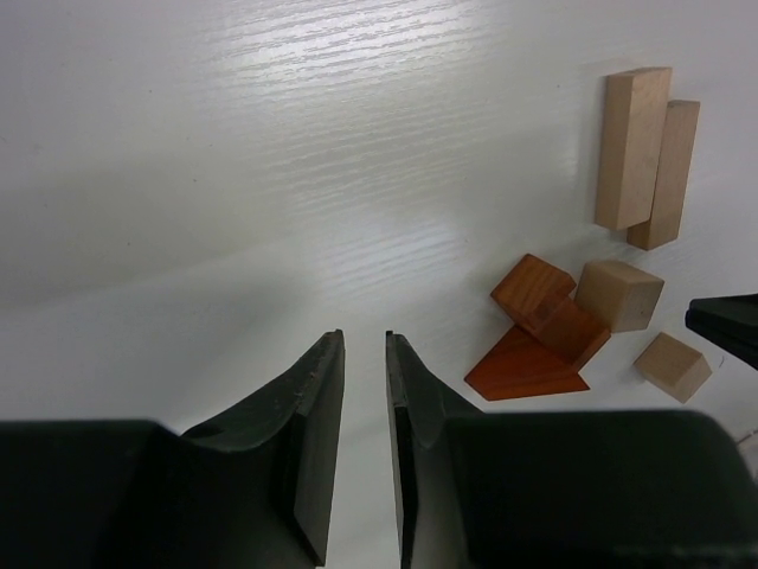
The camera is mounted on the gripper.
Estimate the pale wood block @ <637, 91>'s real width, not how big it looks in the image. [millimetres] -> 29 mm
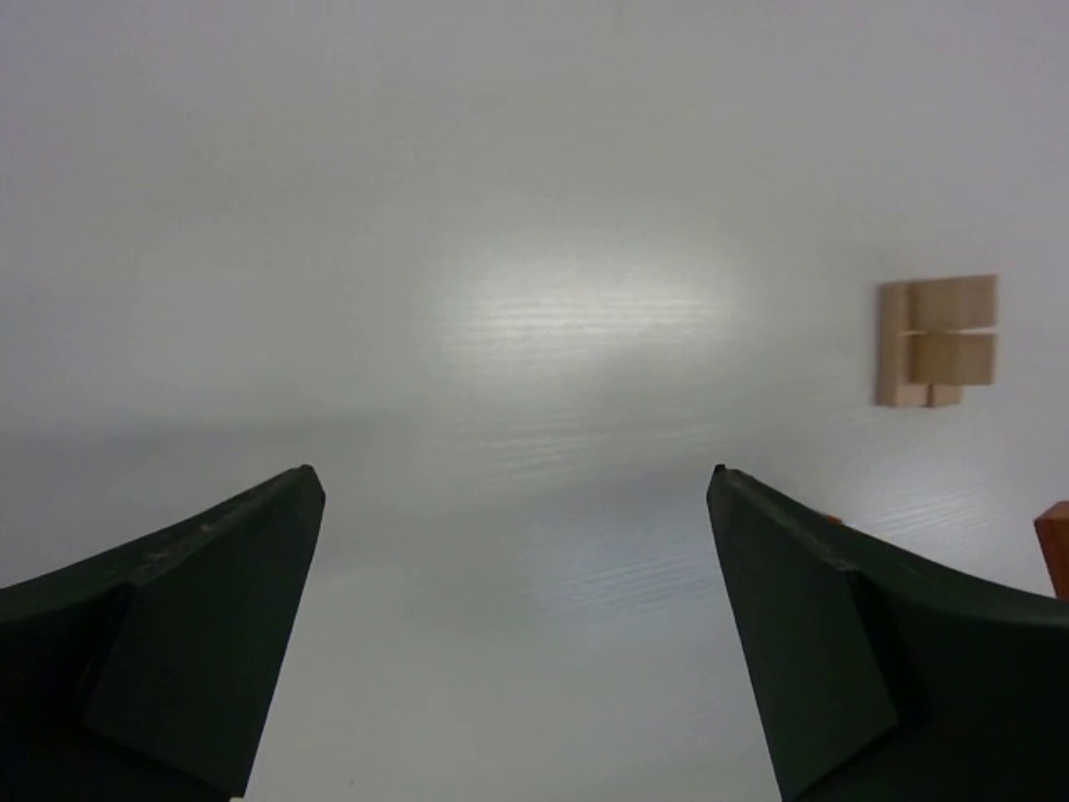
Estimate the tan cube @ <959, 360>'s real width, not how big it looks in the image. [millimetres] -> 29 mm
